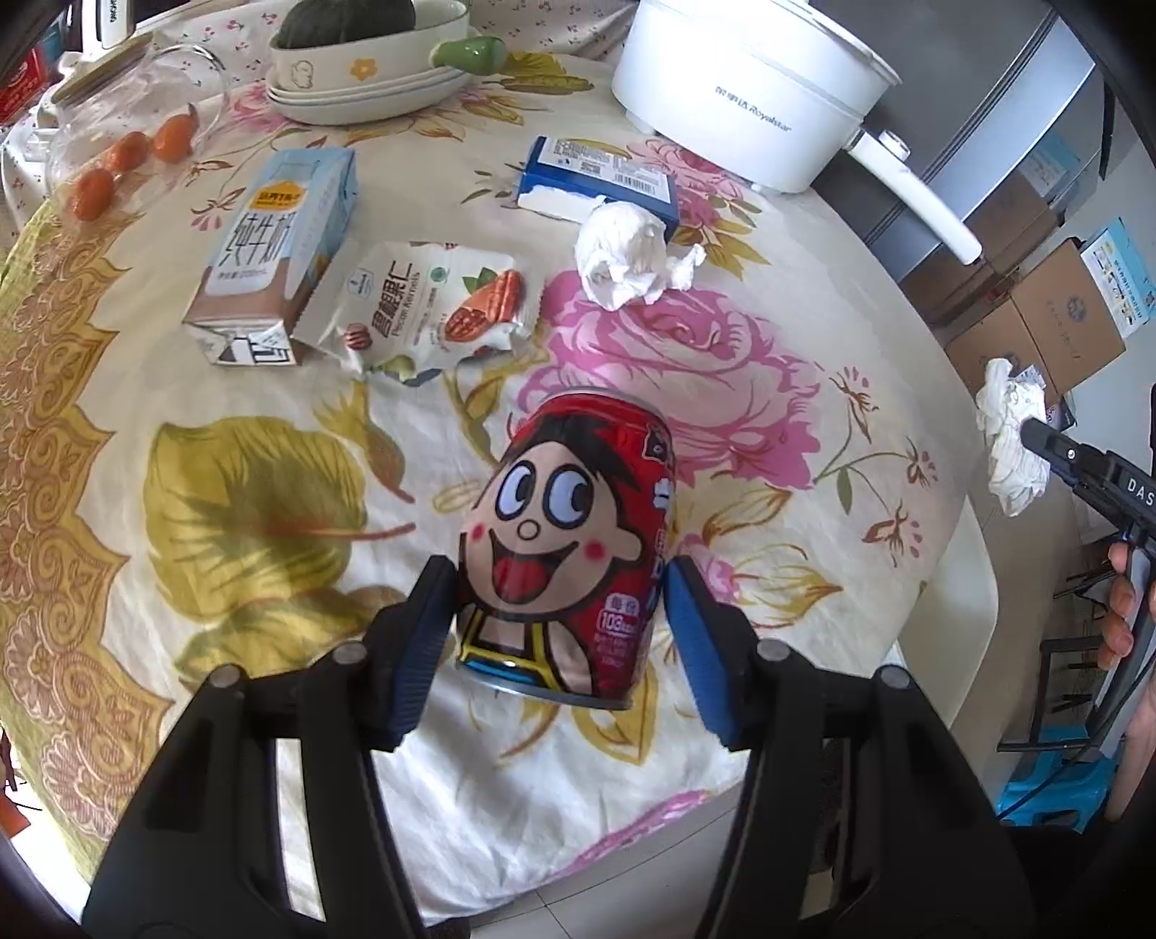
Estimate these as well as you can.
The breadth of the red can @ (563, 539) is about 5.3cm.
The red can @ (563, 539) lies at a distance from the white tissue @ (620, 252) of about 13.9cm.
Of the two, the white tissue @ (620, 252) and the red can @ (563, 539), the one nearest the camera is the red can.
